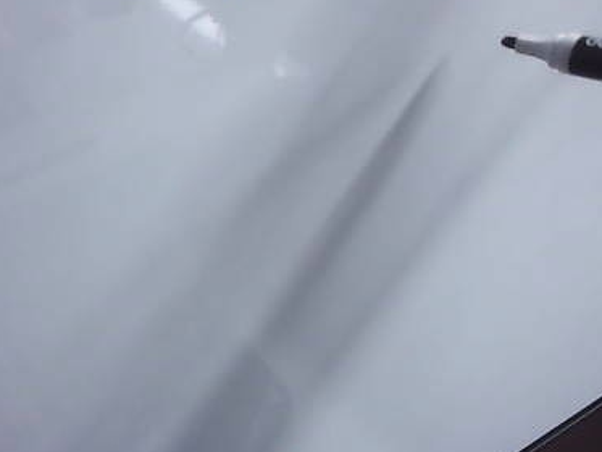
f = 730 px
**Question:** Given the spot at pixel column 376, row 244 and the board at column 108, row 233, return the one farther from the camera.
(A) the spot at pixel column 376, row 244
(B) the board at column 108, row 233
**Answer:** (A)

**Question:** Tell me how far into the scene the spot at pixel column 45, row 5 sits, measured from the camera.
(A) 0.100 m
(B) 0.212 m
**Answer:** (B)

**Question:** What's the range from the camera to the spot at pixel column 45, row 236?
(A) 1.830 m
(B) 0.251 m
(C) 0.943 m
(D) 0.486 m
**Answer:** (B)

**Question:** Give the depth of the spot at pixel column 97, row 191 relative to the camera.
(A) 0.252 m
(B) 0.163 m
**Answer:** (A)

